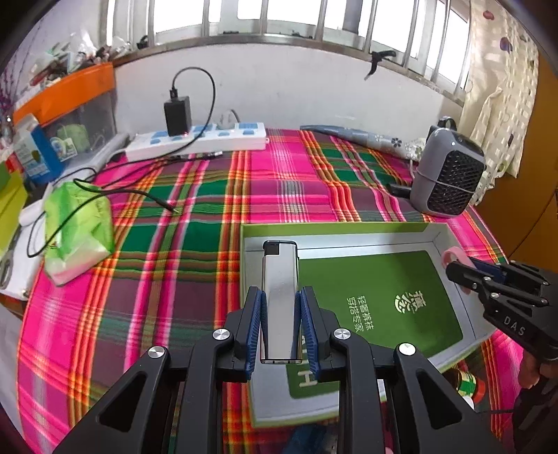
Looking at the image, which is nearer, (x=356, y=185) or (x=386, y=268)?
(x=386, y=268)

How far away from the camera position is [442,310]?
0.164 metres

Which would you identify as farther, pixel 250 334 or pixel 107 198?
pixel 107 198

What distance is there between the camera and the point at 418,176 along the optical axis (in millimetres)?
239

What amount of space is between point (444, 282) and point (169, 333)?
10.94 inches

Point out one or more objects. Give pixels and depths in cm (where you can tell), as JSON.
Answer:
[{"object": "green printed insert", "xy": [383, 297], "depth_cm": 17.3}, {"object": "silver lighter", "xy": [280, 290], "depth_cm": 11.9}, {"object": "power strip", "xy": [198, 141], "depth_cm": 30.5}, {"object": "green tissue pack", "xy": [78, 226]}, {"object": "open green box", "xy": [334, 229], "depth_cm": 18.6}]

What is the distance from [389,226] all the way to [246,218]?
147mm

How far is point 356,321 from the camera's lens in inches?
6.19

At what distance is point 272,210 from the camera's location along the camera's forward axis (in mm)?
238

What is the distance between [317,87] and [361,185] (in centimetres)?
35.3

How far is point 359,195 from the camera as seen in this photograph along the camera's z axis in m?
0.266

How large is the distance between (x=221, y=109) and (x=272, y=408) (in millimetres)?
575

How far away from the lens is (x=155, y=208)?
8.85 inches

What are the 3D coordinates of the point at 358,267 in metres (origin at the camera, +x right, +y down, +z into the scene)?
(0.076, 0.029, 0.193)

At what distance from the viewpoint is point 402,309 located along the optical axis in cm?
16.5

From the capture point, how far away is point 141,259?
0.586ft

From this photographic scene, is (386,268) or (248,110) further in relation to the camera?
(248,110)

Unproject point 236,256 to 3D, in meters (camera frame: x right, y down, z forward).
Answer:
(-0.038, 0.017, 0.191)
